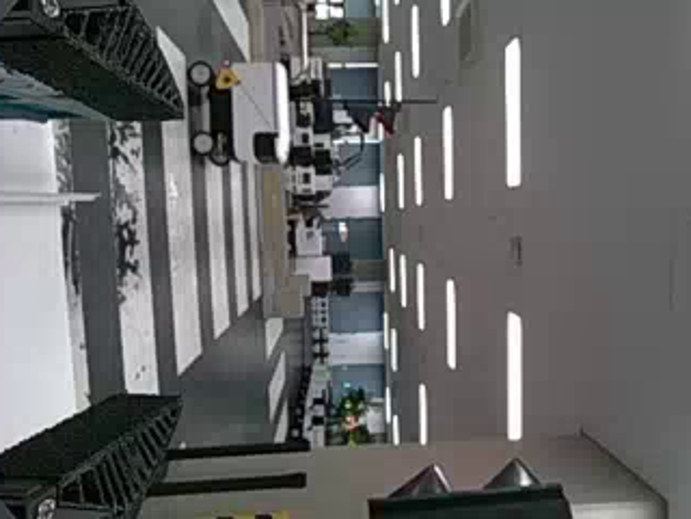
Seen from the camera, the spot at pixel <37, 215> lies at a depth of 55.2cm.
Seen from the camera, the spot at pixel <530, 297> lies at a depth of 389.4cm.
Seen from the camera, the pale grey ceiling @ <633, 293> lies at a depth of 249.9cm.
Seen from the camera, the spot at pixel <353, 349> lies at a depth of 1204.4cm.
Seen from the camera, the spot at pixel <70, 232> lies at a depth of 193.3cm.
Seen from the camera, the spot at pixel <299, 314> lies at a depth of 688.6cm.
